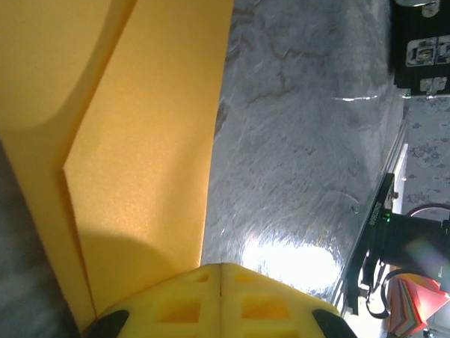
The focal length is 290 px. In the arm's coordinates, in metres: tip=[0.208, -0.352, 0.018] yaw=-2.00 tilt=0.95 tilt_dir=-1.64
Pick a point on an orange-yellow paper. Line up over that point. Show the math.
Orange-yellow paper: at (43, 45)
Going straight down, the gripper lands at: (202, 273)
Error right in the picture ≈ -0.044 m
Error up in the picture ≈ 0.062 m
Picture right, in the arm's axes = (cos(yaw), sin(yaw)) = (cos(-2.00), sin(-2.00)) = (-0.416, -0.909)
Picture up, in the arm's axes = (-sin(yaw), cos(yaw)) = (0.909, -0.416)
Move = error right × picture right + error up × picture up = -0.044 × (-0.416, -0.909) + 0.062 × (0.909, -0.416) = (0.075, 0.014) m
Goal = tip + move = (0.208, -0.352) + (0.075, 0.014) = (0.283, -0.338) m
Distance to move = √(0.075² + 0.014²) = 0.076 m
Lined up to begin with (within 0.02 m)? 0.076 ≥ 0.02, so no
